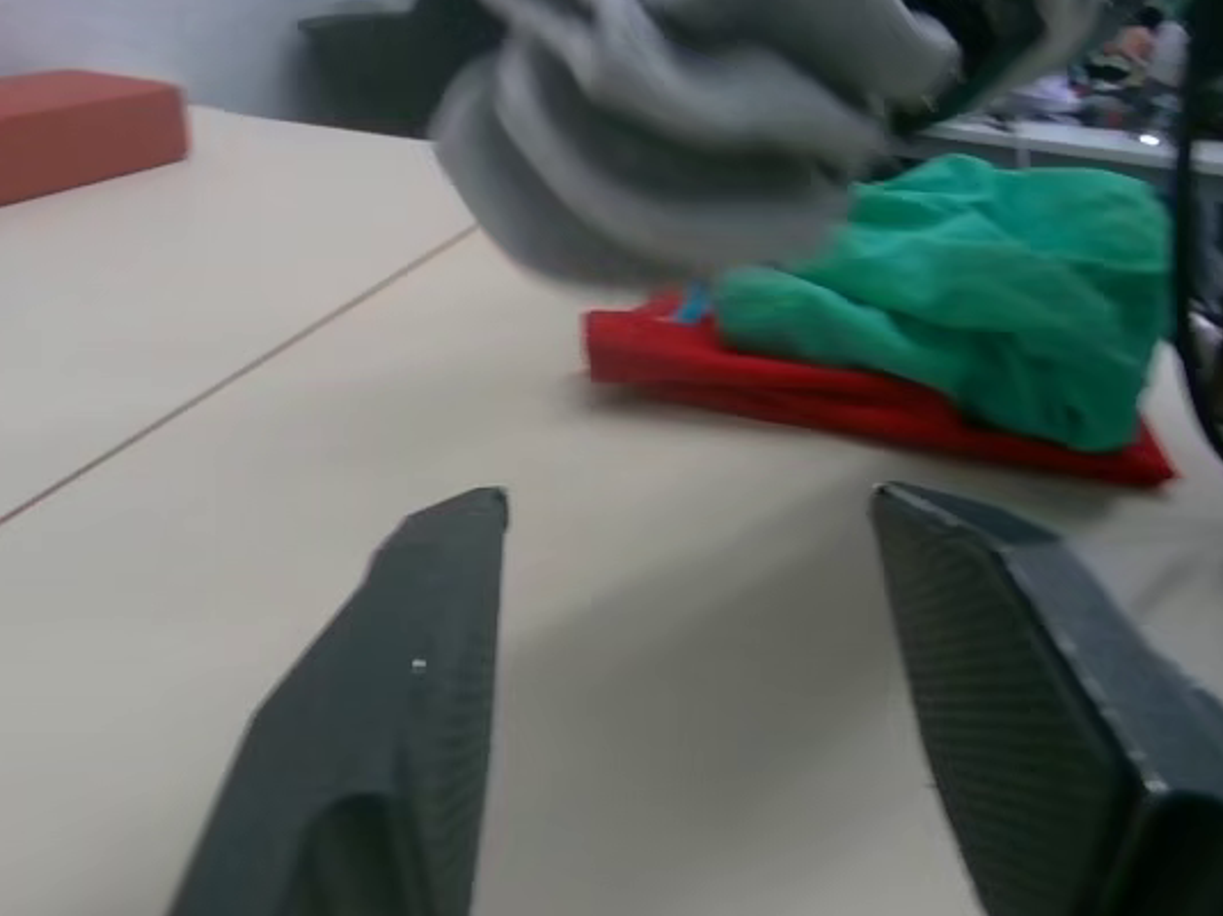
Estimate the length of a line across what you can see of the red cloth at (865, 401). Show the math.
Physical size ≈ 23.0 cm
Endpoints: (584, 327), (1164, 480)
Size in pixels = √((1164 - 584)² + (480 - 327)²) = 600 px
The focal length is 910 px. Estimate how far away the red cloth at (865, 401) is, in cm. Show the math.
Depth = focal length · physical size / size in pixels = 910 · 23.0 / 600 = 34.9 cm
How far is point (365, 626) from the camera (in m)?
0.07
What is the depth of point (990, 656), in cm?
7.0
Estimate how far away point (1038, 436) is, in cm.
33.8
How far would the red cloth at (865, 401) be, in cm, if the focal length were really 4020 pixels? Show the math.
Depth = focal length · physical size / size in pixels = 4020 · 23.0 / 600 = 154.1 cm
